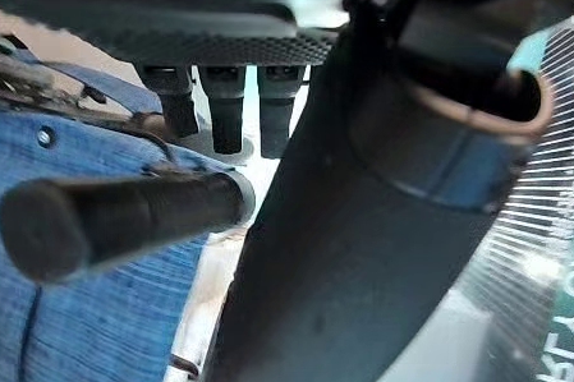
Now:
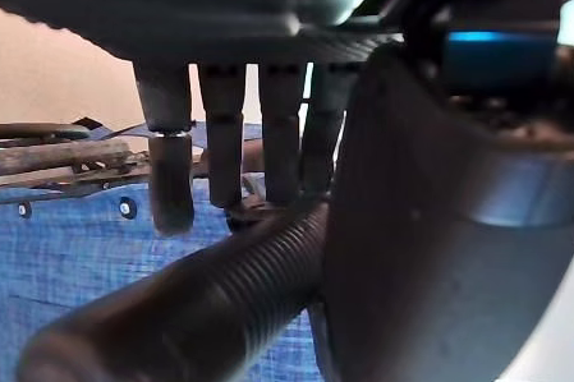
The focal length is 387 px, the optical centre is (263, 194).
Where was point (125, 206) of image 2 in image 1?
[45, 135]
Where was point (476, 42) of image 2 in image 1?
moved
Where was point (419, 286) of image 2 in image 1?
on the gripper
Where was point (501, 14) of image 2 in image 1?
on the gripper
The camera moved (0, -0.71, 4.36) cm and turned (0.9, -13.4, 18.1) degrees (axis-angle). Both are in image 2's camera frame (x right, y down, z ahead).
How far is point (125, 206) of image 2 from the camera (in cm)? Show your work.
Match in image 1: (45, 135)
Lens distortion: small
Corrected for the turn = (45, 135) rotated by (-0.9, 13.4, -18.1) degrees = (145, 197)
Parallax in x = 145 - 125 = 20 px
Pixels from centre = 145 - 263 = -118 px
Depth = (focal length * move right - pixels from centre * move ahead) / parallax = (387 * 0 - (-118) * 4.36) / 20 = (0 - (-514.48)) / 20 = 514.48 / 20 = 25.7 cm
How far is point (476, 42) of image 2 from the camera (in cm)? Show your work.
Match in image 1: it moved, so can't triangulate
Depth ~ 4.7 cm
